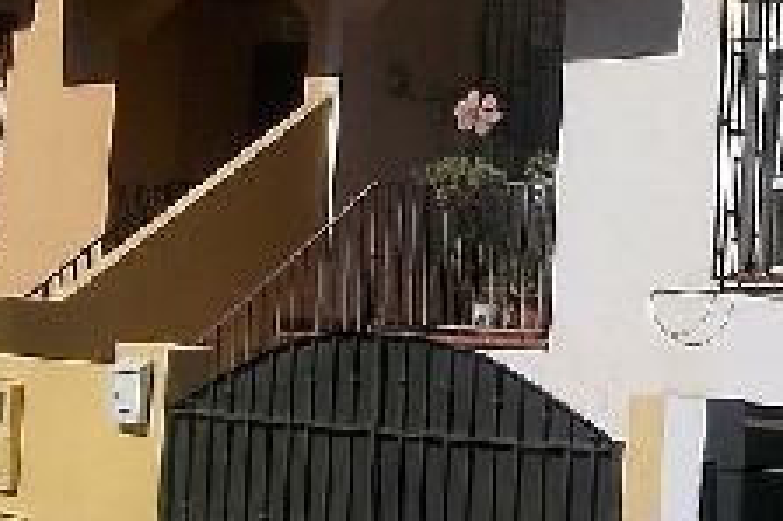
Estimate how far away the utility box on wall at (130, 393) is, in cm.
1175.8
